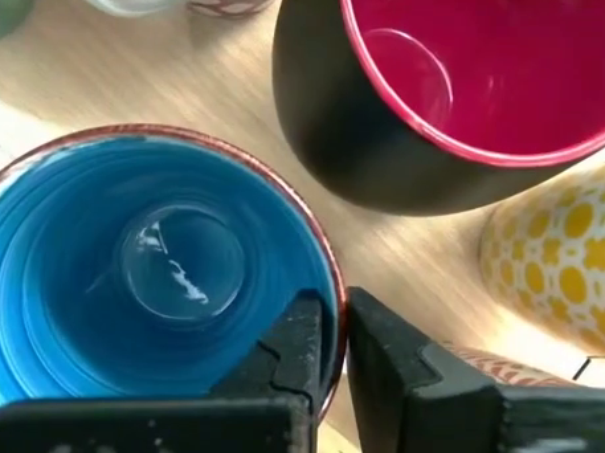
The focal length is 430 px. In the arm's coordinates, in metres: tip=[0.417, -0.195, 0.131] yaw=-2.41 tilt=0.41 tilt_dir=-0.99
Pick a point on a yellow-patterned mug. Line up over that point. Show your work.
Yellow-patterned mug: at (595, 252)
Spot straight below the gripper: (302, 282)
Offset right in the picture ≈ 0.080 m
Offset up in the picture ≈ 0.014 m
Picture right, in the arm's axes = (cos(yaw), sin(yaw)) = (cos(-2.41), sin(-2.41)) = (-0.744, -0.668)
Picture up, in the arm's axes = (-sin(yaw), cos(yaw)) = (0.668, -0.744)
Move = offset right * picture right + offset up * picture up = 0.080 * (-0.744, -0.668) + 0.014 * (0.668, -0.744) = (-0.050, -0.064) m
Target = tip + move = (0.417, -0.195) + (-0.050, -0.064) = (0.367, -0.259) m
Distance to move = sqrt((-0.050)^2 + (-0.064)^2) = 0.081 m
Lined up already (within 0.02 m)? 0.081 >= 0.02, so no
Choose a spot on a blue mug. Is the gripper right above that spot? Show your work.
Blue mug: at (77, 313)
Spot straight below the gripper: (302, 282)
Offset right in the picture ≈ -0.073 m
Offset up in the picture ≈ -0.005 m
Picture right, in the arm's axes = (cos(yaw), sin(yaw)) = (cos(-2.41), sin(-2.41)) = (-0.744, -0.668)
Picture up, in the arm's axes = (-sin(yaw), cos(yaw)) = (0.668, -0.744)
Move = offset right * picture right + offset up * picture up = -0.073 * (-0.744, -0.668) + (-0.005) * (0.668, -0.744) = (0.051, 0.052) m
Target = tip + move = (0.417, -0.195) + (0.051, 0.052) = (0.468, -0.143) m
Distance to move = sqrt(0.051^2 + 0.052^2) = 0.073 m
Lined up (within 0.02 m)? 0.073 >= 0.02, so no
